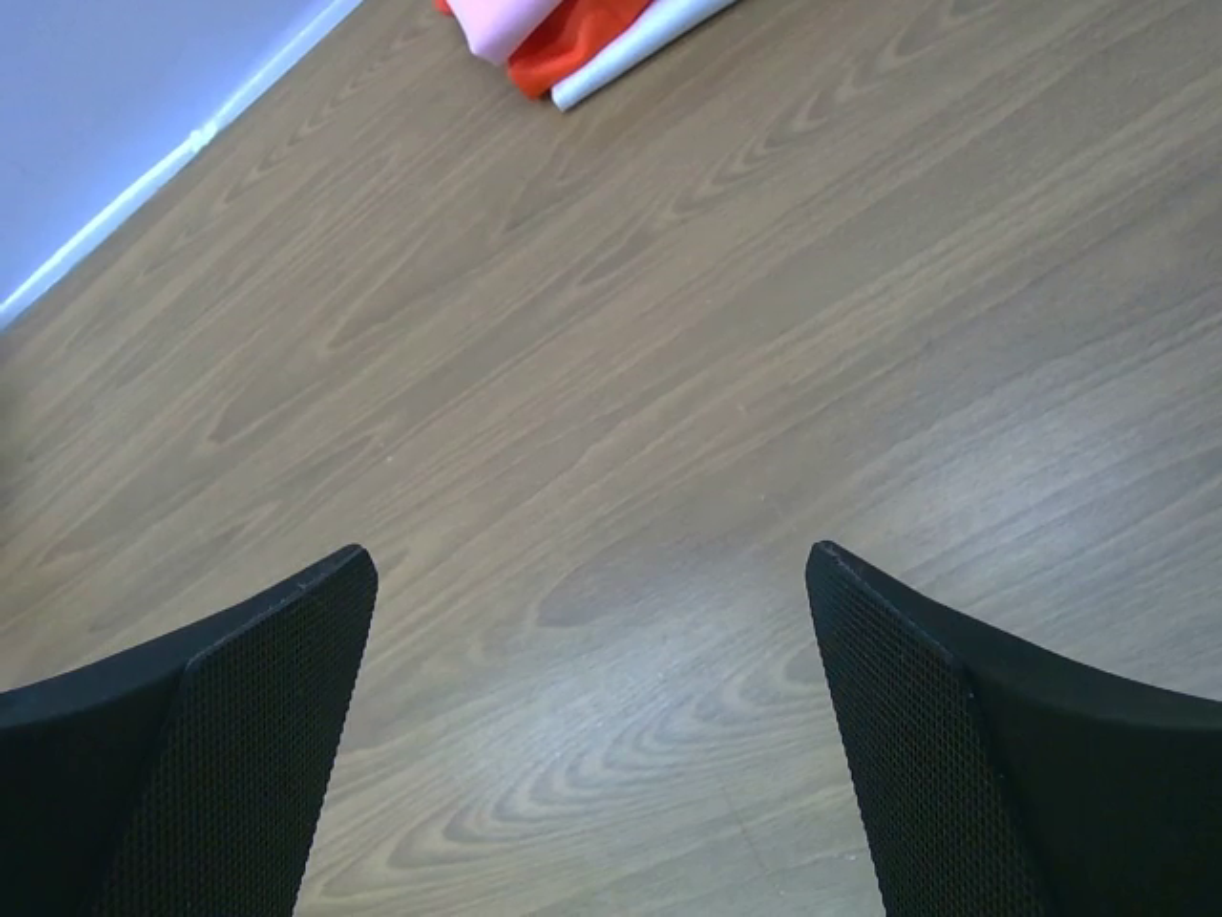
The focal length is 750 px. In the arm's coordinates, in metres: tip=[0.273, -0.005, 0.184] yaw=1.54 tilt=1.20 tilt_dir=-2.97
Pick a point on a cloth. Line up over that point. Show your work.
Cloth: at (621, 62)
Spot straight below the gripper: (798, 615)
Offset right in the image: about -0.064 m
Offset up in the image: about 0.281 m
Image right, in the arm's axes = (cos(yaw), sin(yaw)) = (cos(1.54), sin(1.54)) = (0.031, 1.000)
Image up, in the arm's axes = (-sin(yaw), cos(yaw)) = (-1.000, 0.031)
Move = offset right * image right + offset up * image up = -0.064 * (0.031, 1.000) + 0.281 * (-1.000, 0.031) = (-0.283, -0.055) m
Target = tip + move = (0.273, -0.005) + (-0.283, -0.055) = (-0.010, -0.060) m
Length of the move = sqrt((-0.283)^2 + (-0.055)^2) = 0.288 m
Lined up before the move (within 0.02 m)? 0.288 >= 0.02, so no
